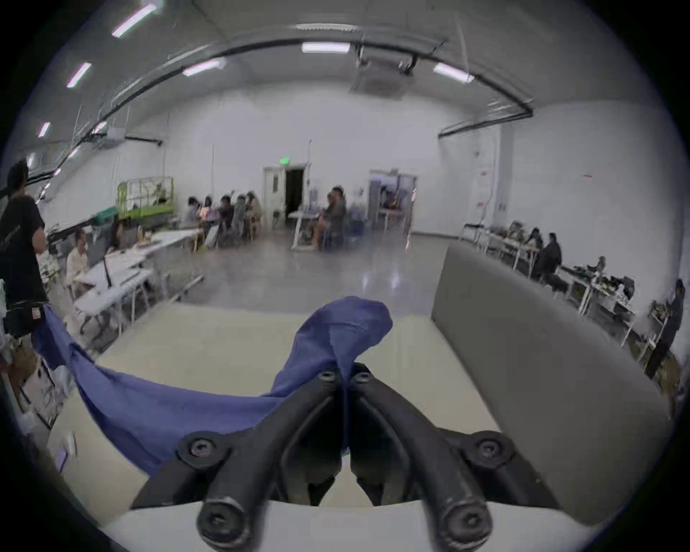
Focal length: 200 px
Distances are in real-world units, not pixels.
* **Euclidean the point at (337, 226)–the point at (439, 172):** 493 cm.
* **range the point at (169, 280) to the point at (437, 137):** 846 cm.
* **nearer item, the point at (380, 141) vs the point at (306, 266):** The point at (306, 266).
* **camera depth of the point at (437, 137):** 566 cm.
* **the point at (337, 226) depth from viewpoint:** 399 cm.
* **camera depth of the point at (439, 172):** 618 cm.
* **the point at (169, 280) camera range:** 246 cm.
